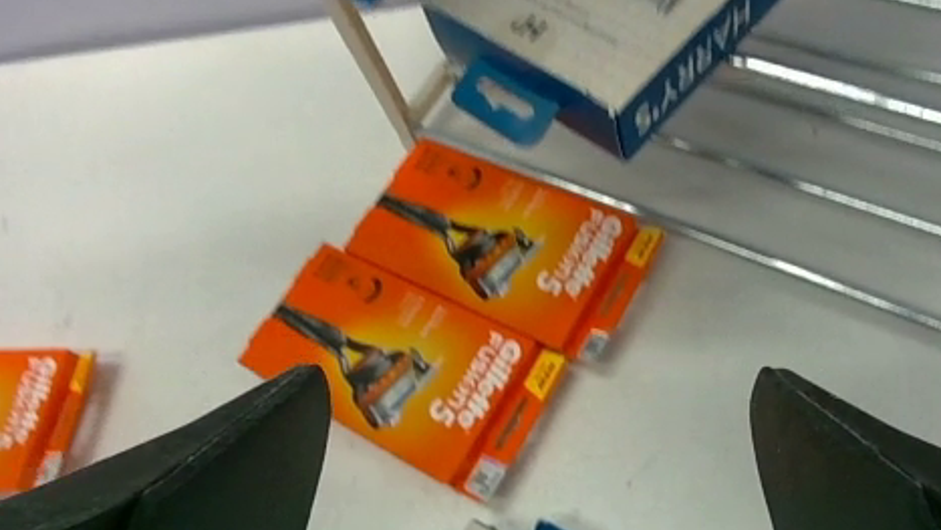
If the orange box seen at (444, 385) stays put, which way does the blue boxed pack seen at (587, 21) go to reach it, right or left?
Left.

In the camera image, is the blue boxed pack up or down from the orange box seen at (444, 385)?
Up.

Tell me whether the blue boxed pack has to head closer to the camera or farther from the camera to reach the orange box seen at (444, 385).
Farther.

